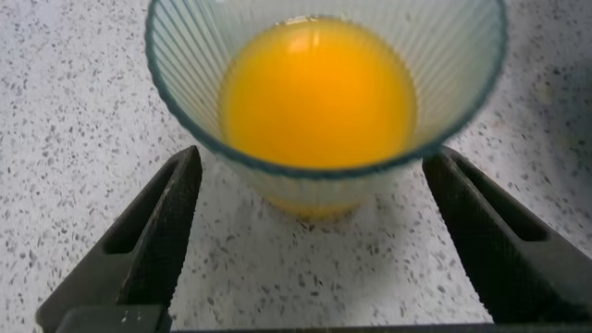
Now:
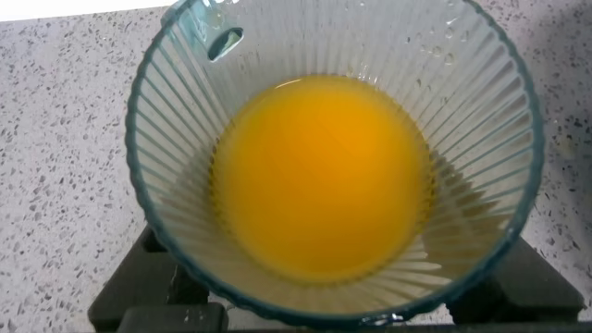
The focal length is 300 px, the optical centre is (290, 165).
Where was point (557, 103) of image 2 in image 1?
[538, 52]
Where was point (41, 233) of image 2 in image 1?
[54, 176]
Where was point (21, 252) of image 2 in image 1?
[37, 193]
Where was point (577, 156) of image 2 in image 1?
[554, 101]
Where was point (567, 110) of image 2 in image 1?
[547, 59]
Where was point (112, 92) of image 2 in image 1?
[115, 49]
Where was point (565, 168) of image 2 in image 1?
[542, 112]
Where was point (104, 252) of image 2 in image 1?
[114, 192]
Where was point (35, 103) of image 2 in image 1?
[42, 59]
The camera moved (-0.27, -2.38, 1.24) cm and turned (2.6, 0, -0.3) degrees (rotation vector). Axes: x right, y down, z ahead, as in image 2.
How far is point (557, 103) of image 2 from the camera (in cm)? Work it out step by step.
Same point in image 1: (538, 52)
Lens distortion: small
Without the rotation = (538, 52) rotated by (-2.6, 0, 0.3) degrees = (535, 69)
Parallax in y = 69 - 103 = -34 px
Pixels from centre = 69 - 165 = -96 px
Depth = (focal length · move down - pixels from centre · move ahead) / parallax = (300 · (-2.38) - (-96) · 1.24) / (-34) = (-714 - (-119.04)) / (-34) = -594.96 / (-34) = 17.5 cm
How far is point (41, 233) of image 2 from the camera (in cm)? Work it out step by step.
Same point in image 1: (54, 176)
Lens distortion: small
Without the rotation = (54, 176) rotated by (-2.6, 0, 0.3) degrees = (53, 188)
Parallax in y = 188 - 233 = -45 px
Pixels from centre = 188 - 165 = 23 px
Depth = (focal length · move down - pixels from centre · move ahead) / parallax = (300 · (-2.38) - 23 · 1.24) / (-45) = (-714 - 28.52) / (-45) = -742.52 / (-45) = 16.5 cm
